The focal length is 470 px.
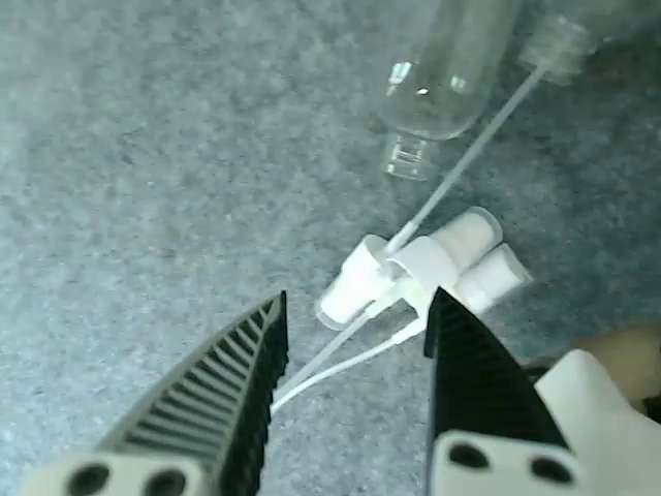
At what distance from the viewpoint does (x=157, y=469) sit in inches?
2.82

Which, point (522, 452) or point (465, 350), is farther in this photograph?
point (465, 350)

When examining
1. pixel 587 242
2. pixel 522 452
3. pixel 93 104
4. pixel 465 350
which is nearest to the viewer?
pixel 522 452

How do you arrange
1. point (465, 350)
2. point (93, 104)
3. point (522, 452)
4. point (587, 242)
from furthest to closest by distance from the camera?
point (93, 104), point (587, 242), point (465, 350), point (522, 452)

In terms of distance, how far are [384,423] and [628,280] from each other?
12.2 cm

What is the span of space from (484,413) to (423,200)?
124 millimetres

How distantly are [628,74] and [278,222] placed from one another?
0.153m

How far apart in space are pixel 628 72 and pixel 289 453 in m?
0.229

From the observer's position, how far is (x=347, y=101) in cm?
20.5

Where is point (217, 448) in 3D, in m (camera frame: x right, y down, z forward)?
(-0.019, 0.034, 0.081)

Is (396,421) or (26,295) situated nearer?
(396,421)

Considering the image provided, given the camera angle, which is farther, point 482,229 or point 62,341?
point 62,341

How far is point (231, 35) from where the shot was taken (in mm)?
223

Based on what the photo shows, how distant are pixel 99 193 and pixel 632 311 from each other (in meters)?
0.271

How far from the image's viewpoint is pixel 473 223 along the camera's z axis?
18.7cm

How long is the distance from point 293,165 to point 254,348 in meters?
0.129

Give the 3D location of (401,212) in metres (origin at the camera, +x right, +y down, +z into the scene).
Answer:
(0.031, -0.017, 0.203)

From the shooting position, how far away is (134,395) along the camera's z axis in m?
0.287

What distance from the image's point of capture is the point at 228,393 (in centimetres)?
9.3

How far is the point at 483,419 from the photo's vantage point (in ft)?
0.280

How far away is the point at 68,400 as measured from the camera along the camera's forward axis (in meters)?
0.312

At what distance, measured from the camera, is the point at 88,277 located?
0.286m

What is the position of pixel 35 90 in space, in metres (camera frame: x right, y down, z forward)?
(-0.177, -0.096, 0.281)
